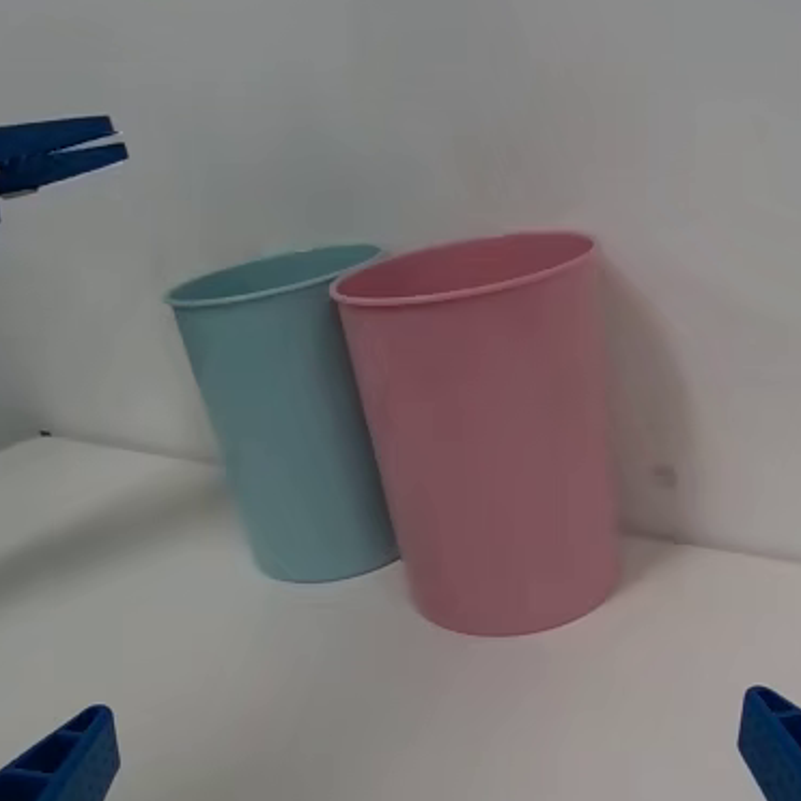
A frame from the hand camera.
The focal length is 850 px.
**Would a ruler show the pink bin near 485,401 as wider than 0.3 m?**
no

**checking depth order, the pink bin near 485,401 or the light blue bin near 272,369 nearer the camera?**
Of the pink bin near 485,401 and the light blue bin near 272,369, the one in front from the camera's view is the pink bin.

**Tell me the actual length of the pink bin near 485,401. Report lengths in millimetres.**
The longest side of the pink bin near 485,401 is approximately 266 mm.

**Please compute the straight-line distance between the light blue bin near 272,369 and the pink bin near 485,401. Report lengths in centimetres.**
As the crow flies, the light blue bin near 272,369 to the pink bin near 485,401 is 16.6 cm.

